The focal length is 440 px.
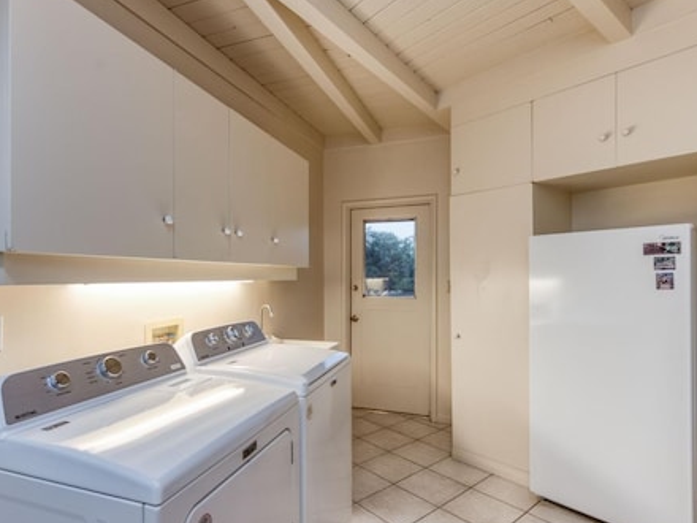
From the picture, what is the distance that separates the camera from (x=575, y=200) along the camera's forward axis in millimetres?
3164

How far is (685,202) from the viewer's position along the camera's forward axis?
2728mm

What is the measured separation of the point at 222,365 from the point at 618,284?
194 cm

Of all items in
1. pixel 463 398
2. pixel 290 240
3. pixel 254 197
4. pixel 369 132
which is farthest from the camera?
pixel 369 132

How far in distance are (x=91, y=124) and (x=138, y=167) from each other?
20 cm

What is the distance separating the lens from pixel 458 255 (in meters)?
3.09

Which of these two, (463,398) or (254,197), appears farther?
(463,398)

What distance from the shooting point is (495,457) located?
9.64 ft

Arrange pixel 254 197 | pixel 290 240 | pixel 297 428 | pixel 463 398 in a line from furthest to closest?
pixel 463 398, pixel 290 240, pixel 254 197, pixel 297 428

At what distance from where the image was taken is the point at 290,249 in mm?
2598

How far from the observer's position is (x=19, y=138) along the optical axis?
3.49ft

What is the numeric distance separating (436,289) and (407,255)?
41 centimetres

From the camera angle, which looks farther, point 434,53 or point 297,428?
point 434,53

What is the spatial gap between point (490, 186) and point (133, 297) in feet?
7.34

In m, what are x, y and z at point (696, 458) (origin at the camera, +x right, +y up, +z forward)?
(1.57, -0.90, 2.13)

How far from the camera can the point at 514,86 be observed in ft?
9.28

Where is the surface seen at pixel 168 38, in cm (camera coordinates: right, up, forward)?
(-91, 112, 216)

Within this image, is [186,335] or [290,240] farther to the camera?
[290,240]

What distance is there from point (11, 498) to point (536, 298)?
248 cm

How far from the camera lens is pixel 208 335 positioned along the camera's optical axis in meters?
1.94

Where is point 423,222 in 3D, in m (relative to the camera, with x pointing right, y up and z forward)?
(0.65, 0.34, 3.99)

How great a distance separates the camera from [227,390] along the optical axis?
1.45m

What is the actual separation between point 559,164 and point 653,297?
0.88 m
